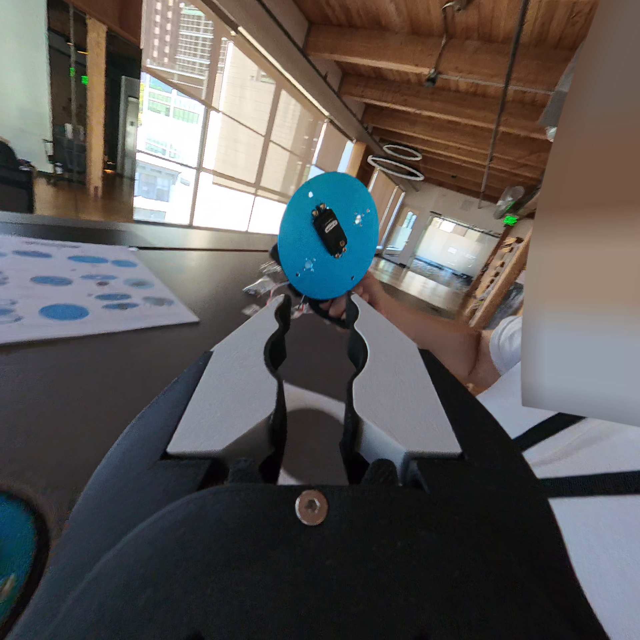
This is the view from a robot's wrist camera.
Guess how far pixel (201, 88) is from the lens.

3.221 m

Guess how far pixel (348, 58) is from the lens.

3.609 m

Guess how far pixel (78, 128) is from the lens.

2.299 m

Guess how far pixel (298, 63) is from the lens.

3.802 m

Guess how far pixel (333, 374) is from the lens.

0.365 m

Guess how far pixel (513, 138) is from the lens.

4.617 m

